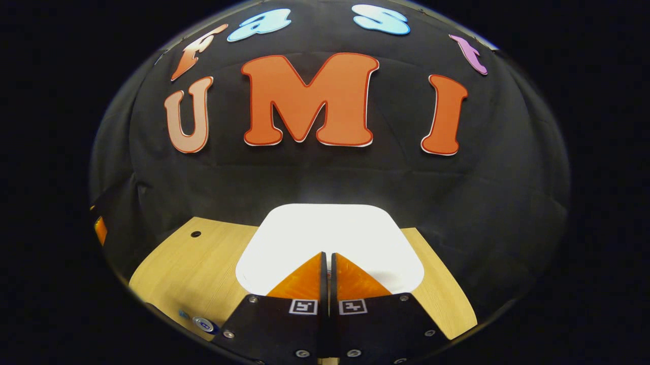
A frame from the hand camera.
**Estimate how far from the lens point (296, 174) is. (in centimetres) Digits only.**
49.0

**Of point (358, 74) and point (255, 206), is the latter farther from the camera?**
yes

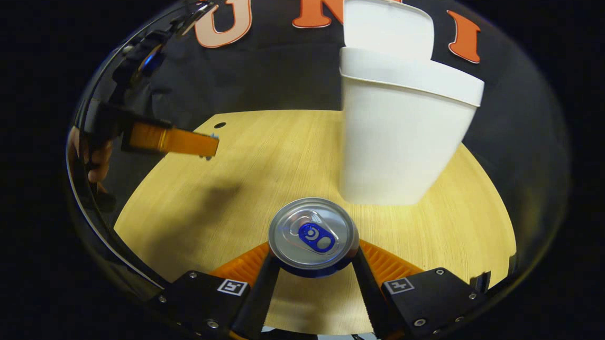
**Estimate how far from the lens point (219, 187) is. (in centimetres) Digits only.**
33.9

**Of point (289, 226) and point (299, 79), is the latter farther from the camera?**
yes

